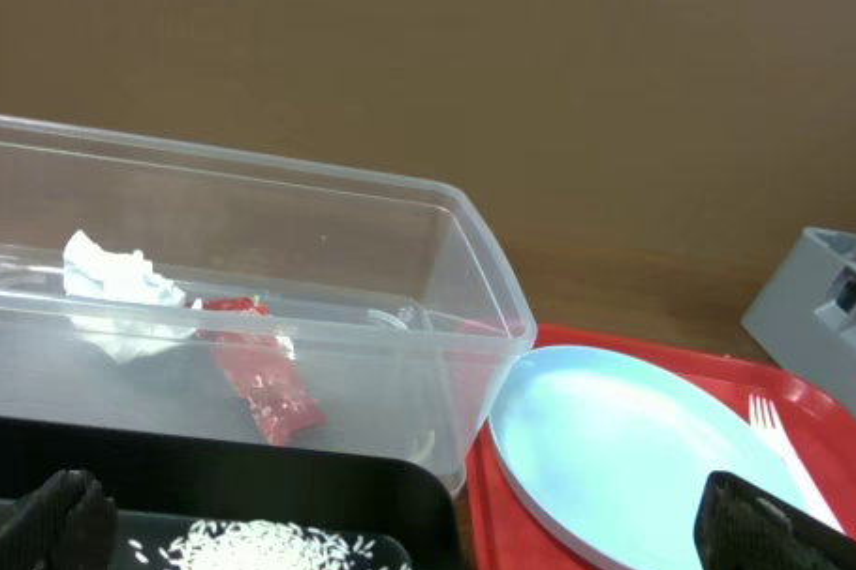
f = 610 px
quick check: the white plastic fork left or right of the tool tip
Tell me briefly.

Looks like right.

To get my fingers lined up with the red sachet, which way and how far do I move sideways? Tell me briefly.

Close to 6.2 cm to the left.

